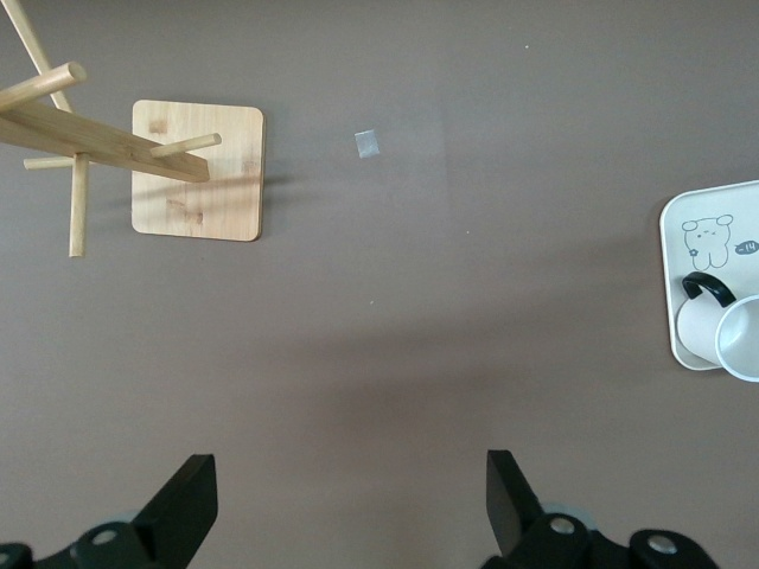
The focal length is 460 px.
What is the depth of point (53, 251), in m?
0.584
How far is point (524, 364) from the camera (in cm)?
57.6
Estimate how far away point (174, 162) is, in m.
0.470
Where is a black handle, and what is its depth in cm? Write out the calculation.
Position in the image: (696, 281)
Opposite edges: (682, 281), (732, 294)
Apparent size = √((732 − 682)² + (294 − 281)²) = 52 px
Real size ≈ 5.7 cm
Depth = focal length × real size / apparent size = 460 × 5.7 / 52 = 50.4 cm
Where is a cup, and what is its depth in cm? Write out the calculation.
Position in the image: (718, 325)
Opposite edges: (718, 279), (718, 365)
Apparent size = 365 − 279 = 86 px
Real size ≈ 9.4 cm
Depth = focal length × real size / apparent size = 460 × 9.4 / 86 = 50.3 cm
